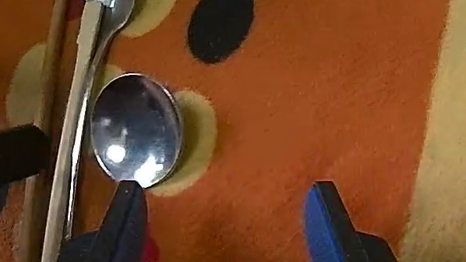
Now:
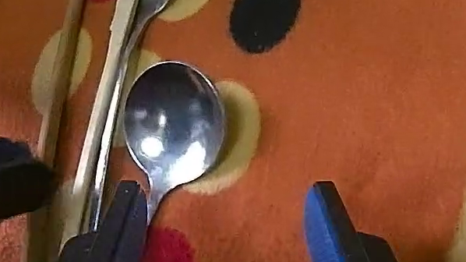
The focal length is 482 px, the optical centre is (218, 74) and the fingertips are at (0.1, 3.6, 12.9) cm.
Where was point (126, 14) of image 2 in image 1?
[91, 31]
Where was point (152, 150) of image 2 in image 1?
[117, 157]
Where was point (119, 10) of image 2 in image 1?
[84, 27]
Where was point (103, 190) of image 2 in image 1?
[75, 198]
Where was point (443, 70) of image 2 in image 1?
[391, 69]
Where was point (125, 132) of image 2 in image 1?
[93, 141]
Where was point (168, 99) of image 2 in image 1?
[130, 109]
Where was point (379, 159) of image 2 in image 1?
[331, 155]
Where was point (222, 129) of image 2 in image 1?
[180, 136]
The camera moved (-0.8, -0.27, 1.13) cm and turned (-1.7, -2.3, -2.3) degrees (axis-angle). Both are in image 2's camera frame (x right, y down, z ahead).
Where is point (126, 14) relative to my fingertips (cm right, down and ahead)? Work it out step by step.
Same point in image 1: (91, 31)
Lens distortion: too large to triangulate
Depth ≈ 19.3 cm
Right of the camera = (x - centre x) · depth / focal length = (126 - 218) · 19.3 / 482 = -3.7 cm
Down from the camera = (y - centre y) · depth / focal length = (14 - 74) · 19.3 / 482 = -2.4 cm
From the fingertips = (right, down, depth) - fingertips = (-3.7, -2.4, 19.3) - (0.1, 3.6, 12.9) = (-3.8, -6.0, 6.4) cm
Between the fingers? no
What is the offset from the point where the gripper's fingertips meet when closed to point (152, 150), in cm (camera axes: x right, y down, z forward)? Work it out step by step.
Same point in image 1: (117, 157)
Lens distortion: too large to triangulate
Depth ≈ 15.6 cm
Right of the camera = (x - centre x) · depth / focal length = (152 - 218) · 15.6 / 482 = -2.1 cm
Down from the camera = (y - centre y) · depth / focal length = (150 - 74) · 15.6 / 482 = 2.5 cm
From the fingertips = (right, down, depth) - fingertips = (-2.1, 2.5, 15.6) - (0.1, 3.6, 12.9) = (-2.2, -1.1, 2.7) cm
Between the fingers? no
